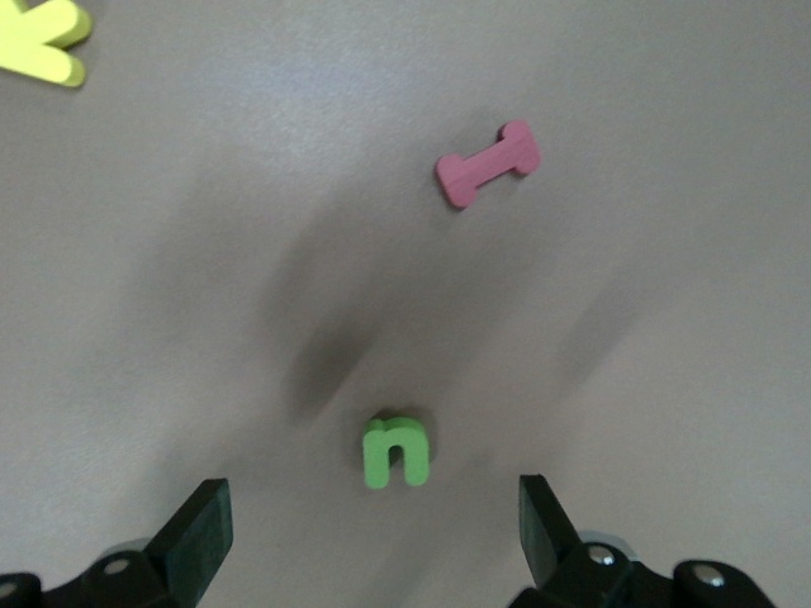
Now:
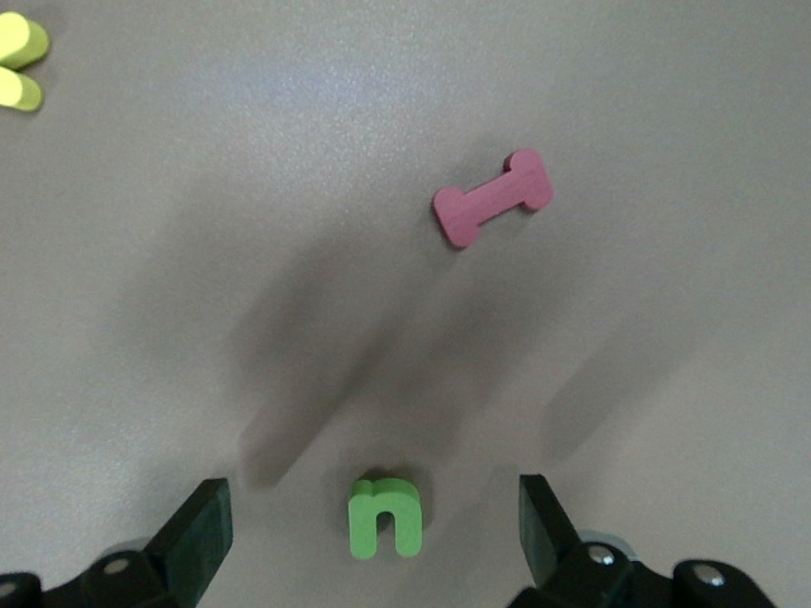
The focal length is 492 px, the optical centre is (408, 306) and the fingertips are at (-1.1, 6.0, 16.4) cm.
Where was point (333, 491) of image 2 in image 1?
[349, 429]
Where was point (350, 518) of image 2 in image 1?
[364, 452]
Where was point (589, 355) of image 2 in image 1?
[576, 304]
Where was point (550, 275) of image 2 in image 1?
[539, 233]
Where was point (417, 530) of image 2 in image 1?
[424, 462]
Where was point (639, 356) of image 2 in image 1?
[619, 305]
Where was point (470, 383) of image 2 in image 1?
[471, 333]
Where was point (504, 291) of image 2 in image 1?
[499, 248]
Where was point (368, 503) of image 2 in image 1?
[380, 438]
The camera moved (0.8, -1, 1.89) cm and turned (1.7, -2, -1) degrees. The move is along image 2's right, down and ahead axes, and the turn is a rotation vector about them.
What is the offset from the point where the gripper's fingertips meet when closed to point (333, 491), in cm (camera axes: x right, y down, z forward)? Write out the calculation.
Match in image 1: (349, 429)
Lens distortion: small
With the camera's turn undone = (349, 429) rotated by (-1.7, 2, 1) degrees = (364, 443)
Disparity in y = 443 - 491 = -48 px
Pixels from centre = 443 - 306 = 137 px
Depth = (focal length * move down - pixels from centre * move ahead) / disparity = (492 * (-1) - 137 * 1.89) / (-48) = (-492 - 258.93) / (-48) = -750.93 / (-48) = 15.6 cm
Right of the camera = (x - centre x) * depth / focal length = (333 - 408) * 15.6 / 492 = -2.4 cm
Down from the camera = (y - centre y) * depth / focal length = (491 - 306) * 15.6 / 492 = 5.9 cm
From the fingertips = (right, down, depth) - fingertips = (-2.4, 5.9, 15.6) - (-1.1, 6.0, 16.4) = (-1.3, -0.1, -0.8) cm
Between the fingers? yes
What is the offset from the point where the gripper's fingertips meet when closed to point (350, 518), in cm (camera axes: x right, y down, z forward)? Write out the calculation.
Match in image 1: (364, 452)
Lens distortion: small
With the camera's turn undone = (364, 452) rotated by (-1.7, 2, 1) degrees = (378, 467)
Disparity in y = 467 - 518 = -51 px
Pixels from centre = 467 - 306 = 161 px
Depth = (focal length * move down - pixels from centre * move ahead) / disparity = (492 * (-1) - 161 * 1.89) / (-51) = (-492 - 304.29) / (-51) = -796.29 / (-51) = 15.6 cm
Right of the camera = (x - centre x) * depth / focal length = (350 - 408) * 15.6 / 492 = -1.8 cm
Down from the camera = (y - centre y) * depth / focal length = (518 - 306) * 15.6 / 492 = 6.7 cm
From the fingertips = (right, down, depth) - fingertips = (-1.8, 6.7, 15.6) - (-1.1, 6.0, 16.4) = (-0.7, 0.7, -0.8) cm
Between the fingers? yes
